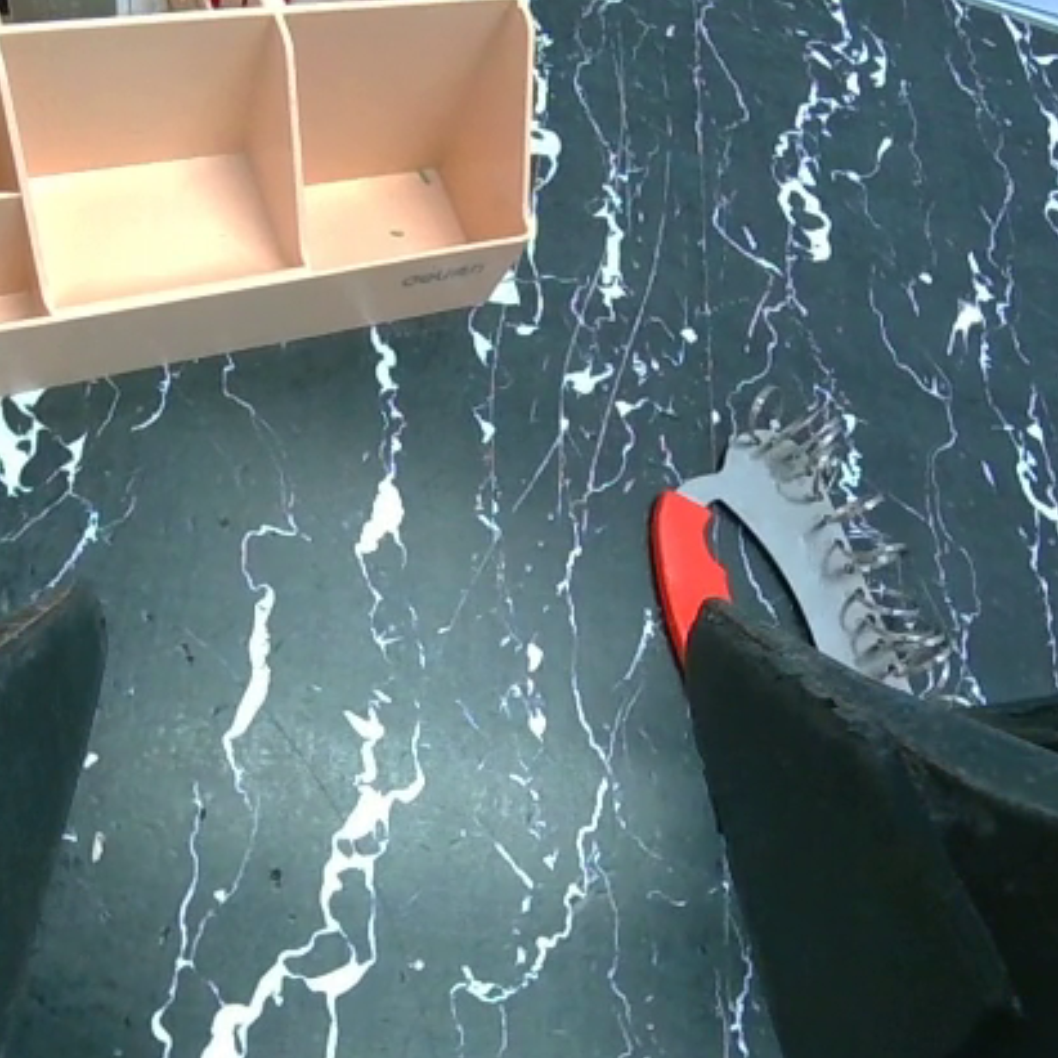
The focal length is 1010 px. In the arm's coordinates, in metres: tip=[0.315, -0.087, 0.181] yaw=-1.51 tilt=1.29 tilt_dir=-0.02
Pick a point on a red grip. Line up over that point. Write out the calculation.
Red grip: pixel (683, 583)
Where the gripper would land: (235, 768)
Error right in the picture ~ 0.150 m
Error up in the picture ~ 0.069 m
Picture right, in the arm's axes = (cos(yaw), sin(yaw)) = (cos(-1.51), sin(-1.51)) = (0.061, -0.998)
Picture up, in the arm's axes = (-sin(yaw), cos(yaw)) = (0.998, 0.061)
Move = error right * picture right + error up * picture up = 0.150 * (0.061, -0.998) + 0.069 * (0.998, 0.061) = (0.078, -0.145) m
Goal = tip + move = (0.315, -0.087) + (0.078, -0.145) = (0.393, -0.232) m
Length of the move = sqrt(0.078**2 + (-0.145)**2) = 0.165 m
Lined up before moving (within 0.02 m)? 0.165 >= 0.02, so no
